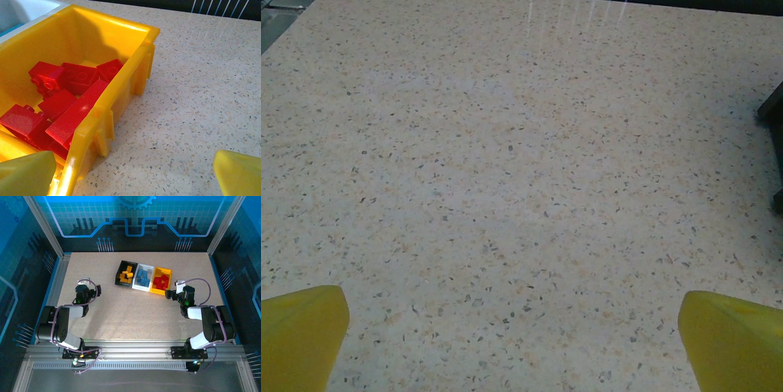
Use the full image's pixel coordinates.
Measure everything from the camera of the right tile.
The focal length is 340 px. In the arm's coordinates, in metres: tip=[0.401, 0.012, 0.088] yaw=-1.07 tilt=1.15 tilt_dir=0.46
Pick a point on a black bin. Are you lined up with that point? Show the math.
Black bin: at (774, 116)
Where the gripper would land if it went straight down: (500, 364)
Offset right in the picture ~ 0.209 m
Offset up in the picture ~ 0.174 m
Picture right, in the arm's axes = (cos(yaw), sin(yaw)) = (cos(-1.07), sin(-1.07)) = (0.480, -0.877)
Picture up, in the arm's axes = (-sin(yaw), cos(yaw)) = (0.877, 0.480)
Move = offset right * picture right + offset up * picture up = 0.209 * (0.480, -0.877) + 0.174 * (0.877, 0.480) = (0.253, -0.100) m
Goal = tip + move = (0.401, 0.012) + (0.253, -0.100) = (0.654, -0.088) m
Distance to move = sqrt(0.253**2 + (-0.100)**2) = 0.272 m
Lined up (within 0.02 m)? 0.272 >= 0.02, so no
